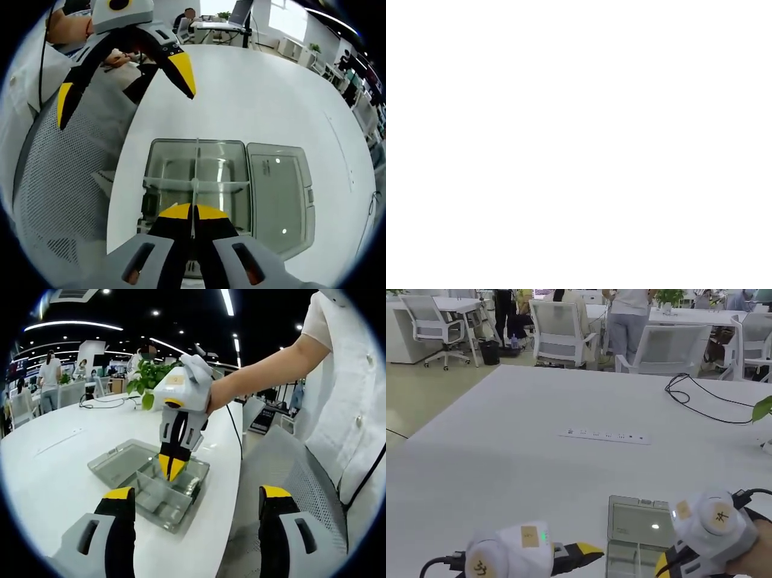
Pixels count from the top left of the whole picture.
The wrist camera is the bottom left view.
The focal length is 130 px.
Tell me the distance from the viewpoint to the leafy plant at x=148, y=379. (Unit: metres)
The leafy plant at x=148, y=379 has a depth from the camera of 0.613 m.
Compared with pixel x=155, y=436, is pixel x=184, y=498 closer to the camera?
Yes.
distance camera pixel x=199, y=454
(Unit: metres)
As far as I can tell, pixel x=199, y=454 is 0.391 m from the camera.
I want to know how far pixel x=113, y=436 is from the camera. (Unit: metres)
The range from the camera to pixel x=113, y=436 is 0.387 m.
